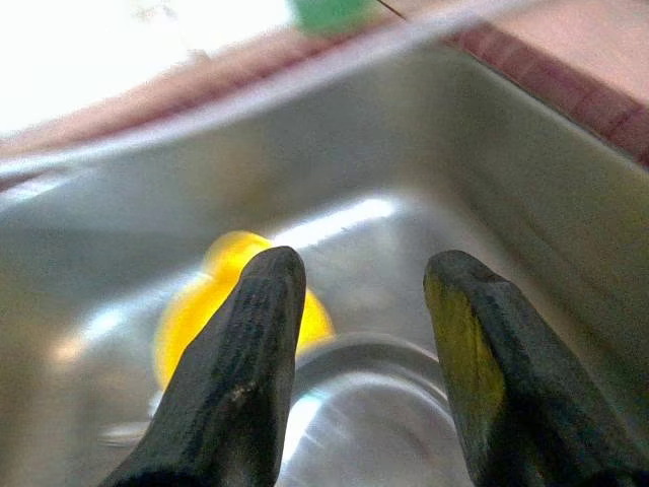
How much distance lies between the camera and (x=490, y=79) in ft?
0.781

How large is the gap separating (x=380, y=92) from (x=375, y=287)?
5.73 inches

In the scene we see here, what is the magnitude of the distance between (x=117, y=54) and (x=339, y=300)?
0.841 feet

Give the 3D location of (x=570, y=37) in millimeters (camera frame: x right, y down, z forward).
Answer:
(139, -114, 228)

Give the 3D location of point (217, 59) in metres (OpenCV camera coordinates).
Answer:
(-0.086, -0.146, 0.330)

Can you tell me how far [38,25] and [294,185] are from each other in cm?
21.3

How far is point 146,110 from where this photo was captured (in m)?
0.320

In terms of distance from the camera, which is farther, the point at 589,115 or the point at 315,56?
the point at 315,56

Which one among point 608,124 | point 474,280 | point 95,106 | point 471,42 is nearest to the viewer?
point 474,280

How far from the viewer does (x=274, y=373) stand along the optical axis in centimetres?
6.2

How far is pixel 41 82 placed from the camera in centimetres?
31.0

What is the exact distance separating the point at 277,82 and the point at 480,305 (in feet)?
0.848

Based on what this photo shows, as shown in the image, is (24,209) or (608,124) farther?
(24,209)

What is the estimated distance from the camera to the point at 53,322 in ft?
1.050

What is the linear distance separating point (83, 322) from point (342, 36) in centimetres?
30.5

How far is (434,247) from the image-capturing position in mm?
326

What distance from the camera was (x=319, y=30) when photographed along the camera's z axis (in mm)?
291

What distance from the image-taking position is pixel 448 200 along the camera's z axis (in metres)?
0.315

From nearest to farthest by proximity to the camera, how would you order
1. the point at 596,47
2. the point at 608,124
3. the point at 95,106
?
the point at 608,124 < the point at 596,47 < the point at 95,106

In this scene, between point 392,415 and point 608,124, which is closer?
point 608,124

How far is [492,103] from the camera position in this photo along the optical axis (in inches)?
9.48

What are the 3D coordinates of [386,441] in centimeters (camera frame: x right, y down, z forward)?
(4.0, 12.7, 25.5)

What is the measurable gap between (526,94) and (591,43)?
47mm
